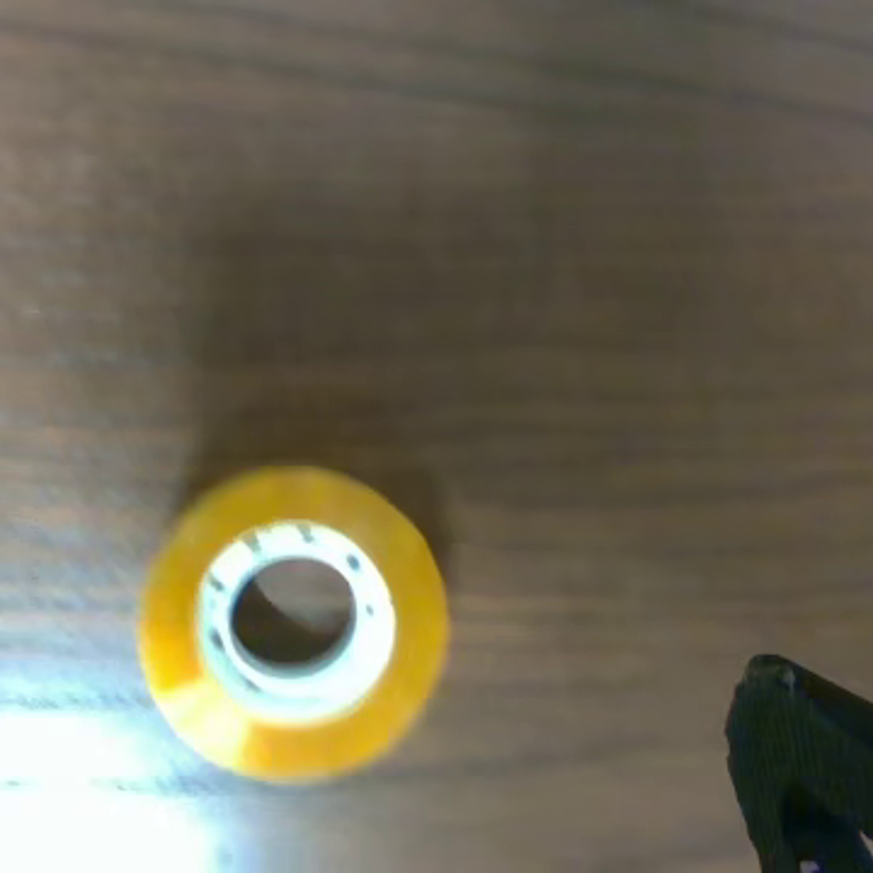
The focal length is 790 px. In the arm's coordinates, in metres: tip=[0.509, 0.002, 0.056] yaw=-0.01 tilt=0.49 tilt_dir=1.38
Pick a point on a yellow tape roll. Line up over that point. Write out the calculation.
Yellow tape roll: pixel (292, 723)
Spot straight below the gripper: (311, 620)
Offset right in the image ≈ -0.005 m
Offset up in the image ≈ -0.015 m
Image right, in the arm's axes = (cos(yaw), sin(yaw)) = (cos(-0.01), sin(-0.01)) = (1.000, -0.010)
Image up, in the arm's axes = (-sin(yaw), cos(yaw)) = (0.010, 1.000)
Move = offset right · image right + offset up · image up = -0.005 · (1.000, -0.010) + (-0.015) · (0.010, 1.000) = (-0.005, -0.015) m
New position = tip + move = (0.509, 0.002) + (-0.005, -0.015) = (0.504, -0.013) m
Length of the move = √((-0.005)² + (-0.015)²) = 0.016 m
Lined up already (within 0.02 m)? 0.016 < 0.02, so yes
